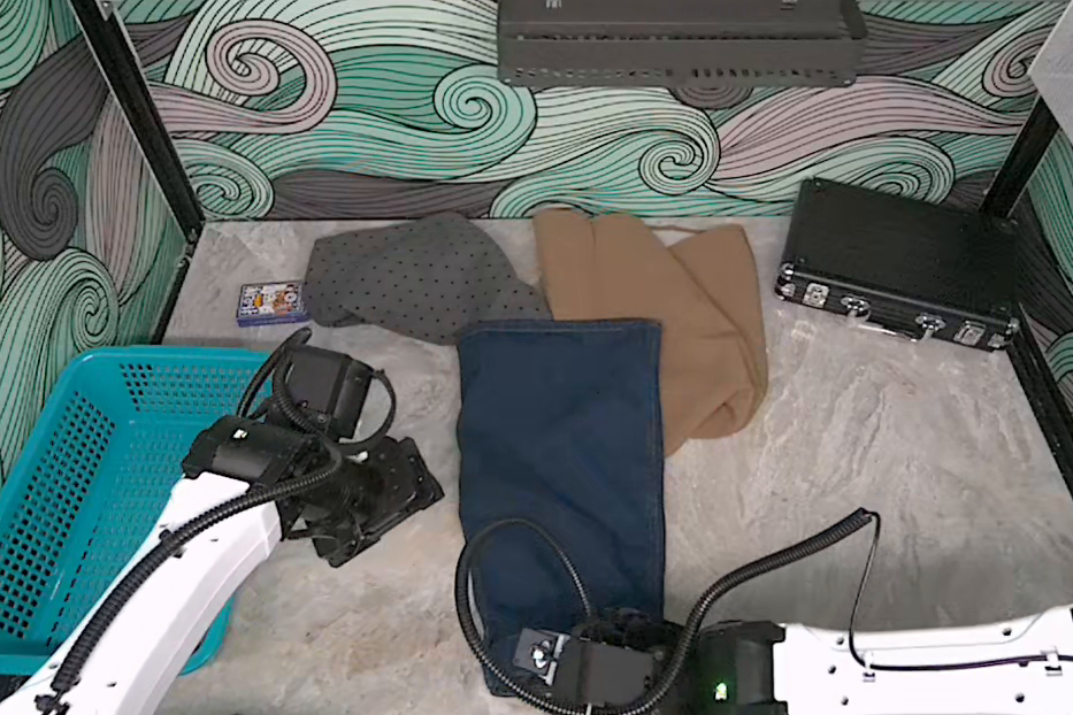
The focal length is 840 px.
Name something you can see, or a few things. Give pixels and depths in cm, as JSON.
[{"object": "small playing card box", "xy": [257, 304], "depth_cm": 111.5}]
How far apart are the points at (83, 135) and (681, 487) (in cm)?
82.6
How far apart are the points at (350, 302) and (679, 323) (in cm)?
42.4
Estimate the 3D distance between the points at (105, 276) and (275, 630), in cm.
50.1
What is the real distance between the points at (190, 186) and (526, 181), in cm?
49.3
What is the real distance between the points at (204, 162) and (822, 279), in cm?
87.7
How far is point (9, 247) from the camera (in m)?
0.869
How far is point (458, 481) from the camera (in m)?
0.955
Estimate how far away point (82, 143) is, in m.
1.004
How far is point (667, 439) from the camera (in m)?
0.989
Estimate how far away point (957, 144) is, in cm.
118.3
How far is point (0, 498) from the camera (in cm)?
84.4
